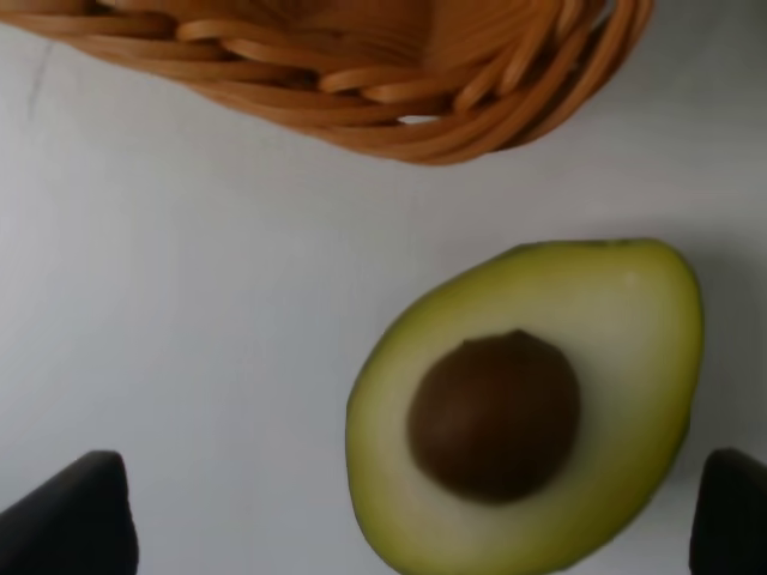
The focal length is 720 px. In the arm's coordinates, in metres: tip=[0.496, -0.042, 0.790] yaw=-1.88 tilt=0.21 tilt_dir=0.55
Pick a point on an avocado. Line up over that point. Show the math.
Avocado: at (518, 410)
Going straight down, the gripper lands at: (430, 393)
Gap right in the image ≈ 0.018 m
Gap up in the image ≈ -0.001 m
Image right, in the arm's axes = (cos(yaw), sin(yaw)) = (cos(-1.88), sin(-1.88)) = (-0.304, -0.953)
Image up, in the arm's axes = (-sin(yaw), cos(yaw)) = (0.953, -0.304)
Move = gap right · image right + gap up · image up = 0.018 · (-0.304, -0.953) + (-0.001) · (0.953, -0.304) = (-0.006, -0.017) m
Goal = tip + move = (0.496, -0.042) + (-0.006, -0.017) = (0.490, -0.059) m
Length of the move = √((-0.006)² + (-0.017)²) = 0.018 m
Lined up already (within 0.02 m)? 0.018 < 0.02, so yes
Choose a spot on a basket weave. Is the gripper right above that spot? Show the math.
Basket weave: at (409, 80)
Going straight down, the gripper lands at: (430, 393)
Gap right in the image ≈ -0.001 m
Gap up in the image ≈ 0.064 m
Image right, in the arm's axes = (cos(yaw), sin(yaw)) = (cos(-1.88), sin(-1.88)) = (-0.304, -0.953)
Image up, in the arm's axes = (-sin(yaw), cos(yaw)) = (0.953, -0.304)
Move = gap right · image right + gap up · image up = -0.001 · (-0.304, -0.953) + 0.064 · (0.953, -0.304) = (0.061, -0.019) m
Goal = tip + move = (0.496, -0.042) + (0.061, -0.019) = (0.557, -0.061) m
Length of the move = √(0.061² + (-0.019)²) = 0.064 m
Lined up (within 0.02 m)? 0.064 ≥ 0.02, so no
